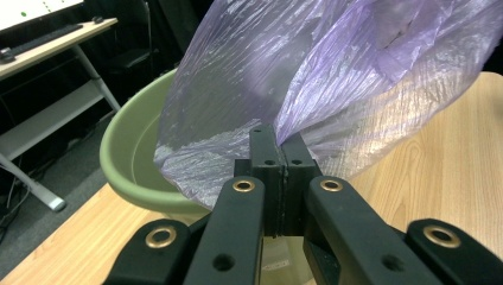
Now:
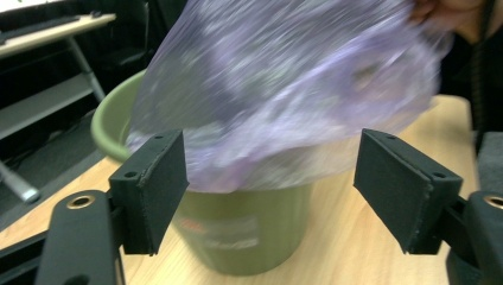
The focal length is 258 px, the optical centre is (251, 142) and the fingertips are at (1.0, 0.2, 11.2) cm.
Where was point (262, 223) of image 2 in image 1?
[291, 246]
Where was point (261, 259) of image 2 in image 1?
[295, 278]
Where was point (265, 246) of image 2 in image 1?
[295, 267]
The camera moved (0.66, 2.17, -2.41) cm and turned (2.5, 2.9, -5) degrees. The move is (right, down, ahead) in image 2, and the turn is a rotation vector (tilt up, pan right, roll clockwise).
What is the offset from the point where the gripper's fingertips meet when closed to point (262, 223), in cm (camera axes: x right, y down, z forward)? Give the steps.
In image 1: (291, 246)
Lens distortion: small
Corrected for the turn = (291, 246) rotated by (-2.5, -2.9, 5) degrees = (269, 261)
Parallax in y = 261 - 223 = 38 px
Pixels from centre = 261 - 142 = 119 px
Depth = (focal length × move down - pixels from centre × move ahead) / parallax = (258 × 2.17 - 119 × (-2.41)) / 38 = (559.86 - (-286.79)) / 38 = 846.65 / 38 = 22.3 cm
Right of the camera = (x - centre x) × depth / focal length = (262 - 251) × 22.3 / 258 = 1.0 cm
Down from the camera = (y - centre y) × depth / focal length = (223 - 142) × 22.3 / 258 = 7.0 cm
From the fingertips = (right, down, depth) - fingertips = (1.0, 7.0, 22.3) - (1.0, 0.2, 11.2) = (0.0, 6.8, 11.1) cm
Between the fingers? no
